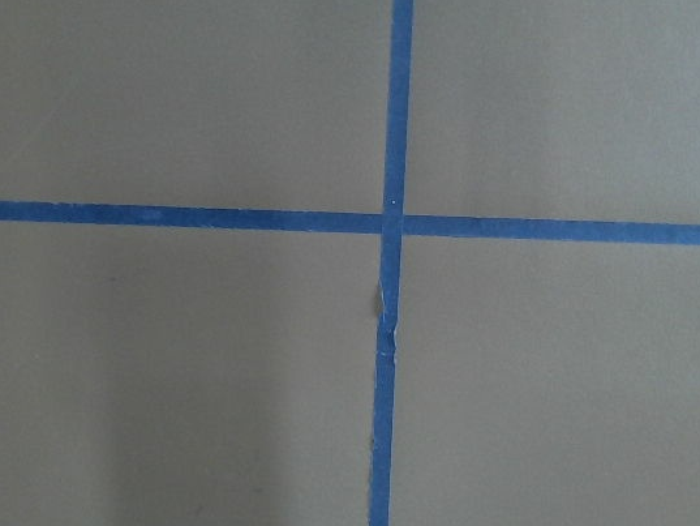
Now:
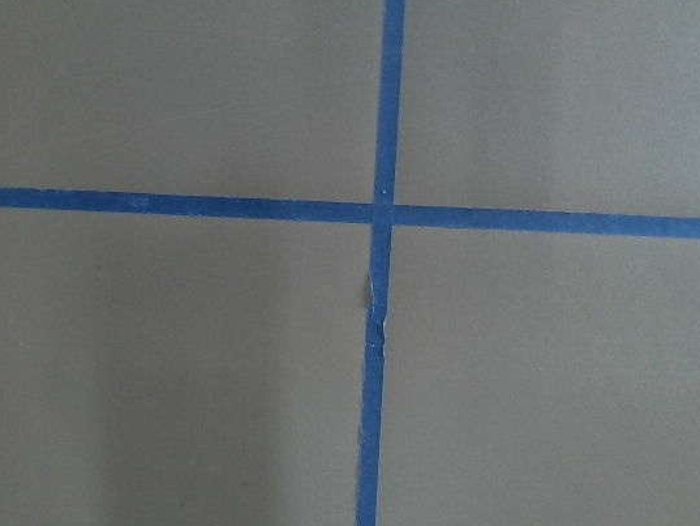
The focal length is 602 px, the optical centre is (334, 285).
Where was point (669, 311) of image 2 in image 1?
[676, 317]
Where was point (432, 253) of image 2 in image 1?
[441, 263]
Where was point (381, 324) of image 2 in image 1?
[392, 332]
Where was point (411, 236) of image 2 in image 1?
[420, 246]
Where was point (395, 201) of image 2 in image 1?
[405, 211]
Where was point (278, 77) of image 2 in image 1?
[287, 90]
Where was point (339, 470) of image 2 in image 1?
[352, 476]
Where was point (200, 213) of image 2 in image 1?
[212, 225]
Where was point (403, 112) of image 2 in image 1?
[412, 123]
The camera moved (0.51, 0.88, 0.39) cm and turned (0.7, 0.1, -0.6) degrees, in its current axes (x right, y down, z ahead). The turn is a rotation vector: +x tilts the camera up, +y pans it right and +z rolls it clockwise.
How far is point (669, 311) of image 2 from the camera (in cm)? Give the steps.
Same point in image 1: (676, 317)
Lens distortion: small
With the camera's turn undone = (676, 317) rotated by (-0.7, -0.1, 0.6) degrees = (674, 328)
Parallax in y = 328 − 311 = 17 px
Pixels from centre = 328 − 285 = 43 px
Depth = (focal length × move down − pixels from centre × move ahead) ÷ parallax = (602 × 0.88 − 43 × 0.39) ÷ 17 = (529.76 − 16.77) ÷ 17 = 512.99 ÷ 17 = 30.2 cm
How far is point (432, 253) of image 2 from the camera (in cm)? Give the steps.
Same point in image 1: (441, 263)
Lens distortion: small
With the camera's turn undone = (441, 263) rotated by (-0.7, -0.1, 0.6) degrees = (440, 271)
Parallax in y = 271 − 253 = 18 px
Pixels from centre = 271 − 285 = -14 px
Depth = (focal length × move down − pixels from centre × move ahead) ÷ parallax = (602 × 0.88 − (-14) × 0.39) ÷ 18 = (529.76 − (-5.46)) ÷ 18 = 535.22 ÷ 18 = 29.7 cm
